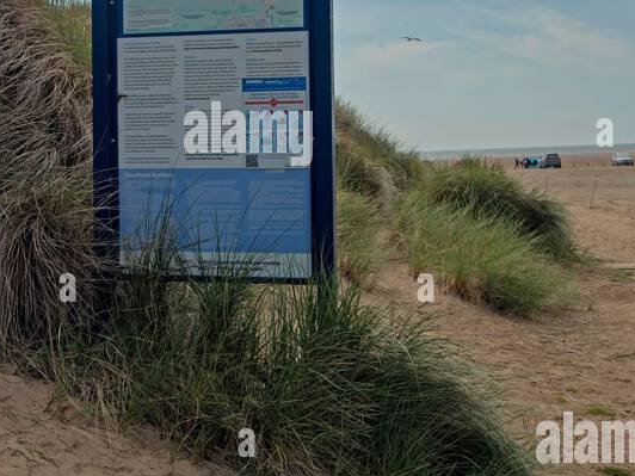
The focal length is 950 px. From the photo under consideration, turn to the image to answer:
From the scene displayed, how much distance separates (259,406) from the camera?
513 centimetres

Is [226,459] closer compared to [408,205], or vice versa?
[226,459]

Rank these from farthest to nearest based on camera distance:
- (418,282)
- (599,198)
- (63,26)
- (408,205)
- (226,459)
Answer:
(599,198), (408,205), (418,282), (63,26), (226,459)

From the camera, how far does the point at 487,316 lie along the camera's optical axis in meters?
10.9

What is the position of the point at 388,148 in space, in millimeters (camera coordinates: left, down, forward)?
(-1385, -1786, 18805)

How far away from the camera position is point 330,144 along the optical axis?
19.0 ft

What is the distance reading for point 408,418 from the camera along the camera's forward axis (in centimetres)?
529

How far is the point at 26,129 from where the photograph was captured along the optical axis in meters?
5.95

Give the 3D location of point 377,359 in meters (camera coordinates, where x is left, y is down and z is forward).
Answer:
(-0.33, 0.68, 5.37)

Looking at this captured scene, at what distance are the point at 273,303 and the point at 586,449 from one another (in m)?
2.72

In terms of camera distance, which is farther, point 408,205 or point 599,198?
point 599,198

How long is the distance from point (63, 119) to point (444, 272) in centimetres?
616

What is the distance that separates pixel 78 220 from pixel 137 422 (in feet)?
4.55

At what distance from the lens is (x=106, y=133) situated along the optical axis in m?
5.91

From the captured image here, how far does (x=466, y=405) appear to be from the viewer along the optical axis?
17.8ft

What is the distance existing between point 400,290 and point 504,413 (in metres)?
3.93

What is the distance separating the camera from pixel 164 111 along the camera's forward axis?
588 centimetres

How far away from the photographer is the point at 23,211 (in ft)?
18.3

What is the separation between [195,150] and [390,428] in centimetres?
206

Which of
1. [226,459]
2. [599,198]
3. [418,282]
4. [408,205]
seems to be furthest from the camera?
[599,198]

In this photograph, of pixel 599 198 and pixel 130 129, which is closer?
pixel 130 129

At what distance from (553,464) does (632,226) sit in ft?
56.7

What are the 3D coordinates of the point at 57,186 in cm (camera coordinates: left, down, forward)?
(161, -32, 575)
